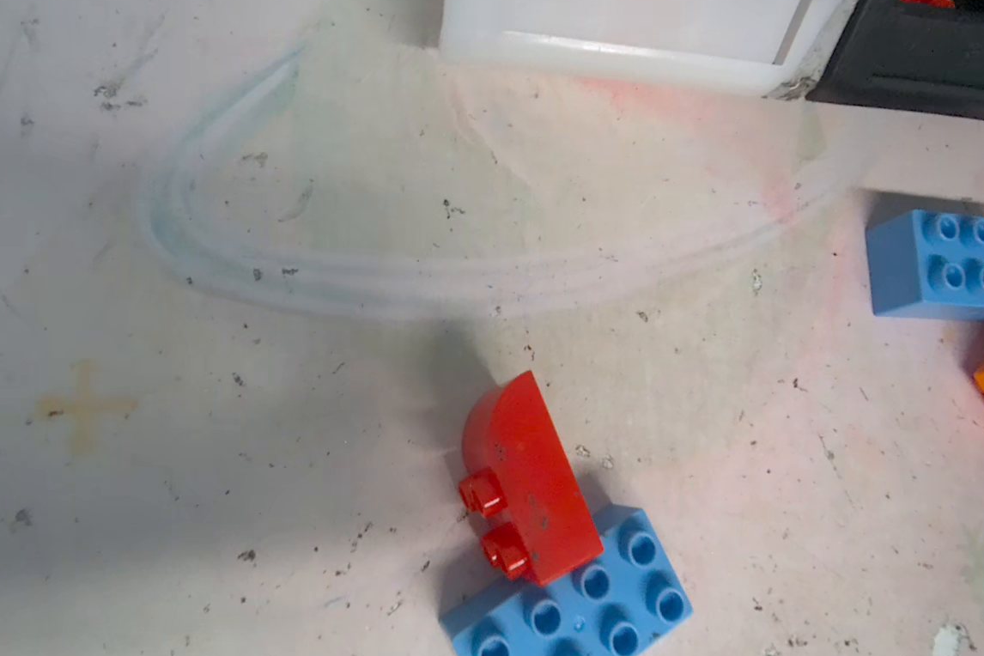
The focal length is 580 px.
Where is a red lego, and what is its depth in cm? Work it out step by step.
Position in the image: (519, 482)
Opposite edges: (467, 507), (569, 465)
Size in the image = √((569 − 467)² + (507 − 465)²) = 110 px
Physical size ≈ 2.8 cm
Depth = focal length × physical size ÷ size in the image = 580 × 2.8 ÷ 110 = 14.8 cm
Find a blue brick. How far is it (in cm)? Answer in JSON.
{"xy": [542, 643], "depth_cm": 15.4}
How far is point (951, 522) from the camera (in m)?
0.210
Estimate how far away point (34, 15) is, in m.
0.164
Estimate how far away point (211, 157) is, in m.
0.169
